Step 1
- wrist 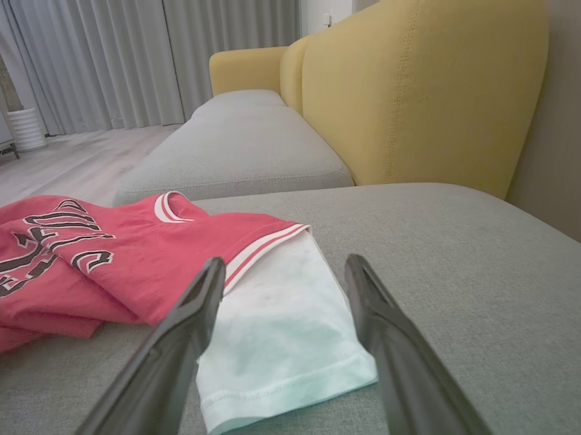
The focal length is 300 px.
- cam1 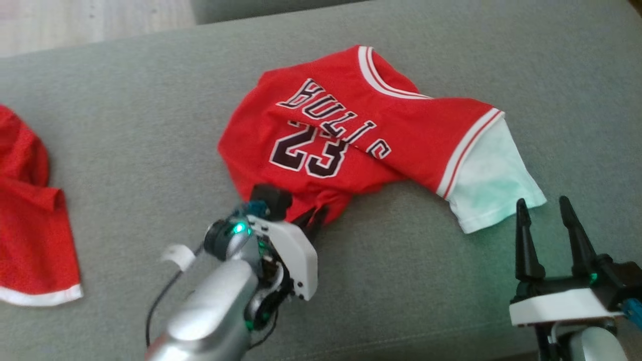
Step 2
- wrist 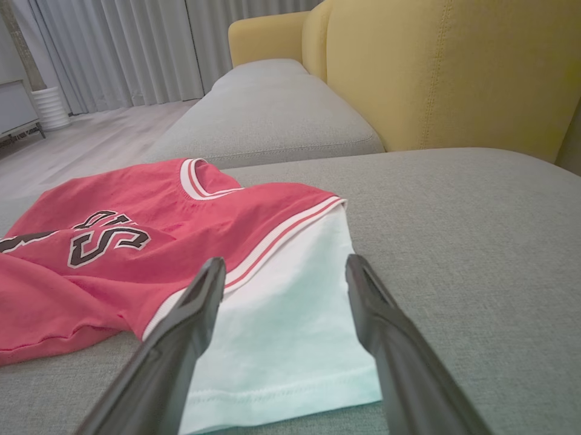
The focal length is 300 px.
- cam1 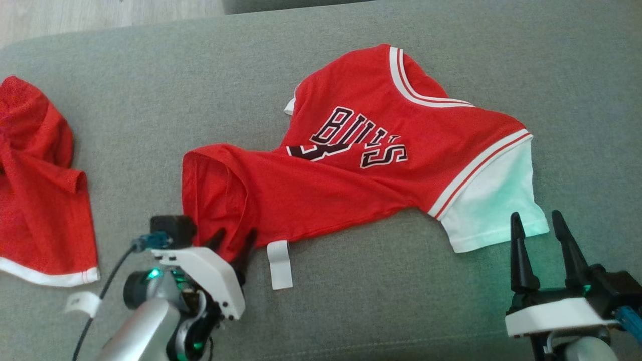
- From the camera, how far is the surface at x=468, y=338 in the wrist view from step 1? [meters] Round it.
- 0.2 meters
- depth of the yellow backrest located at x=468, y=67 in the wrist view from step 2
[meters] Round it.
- 0.5 meters
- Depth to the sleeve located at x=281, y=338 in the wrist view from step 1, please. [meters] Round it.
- 0.2 meters
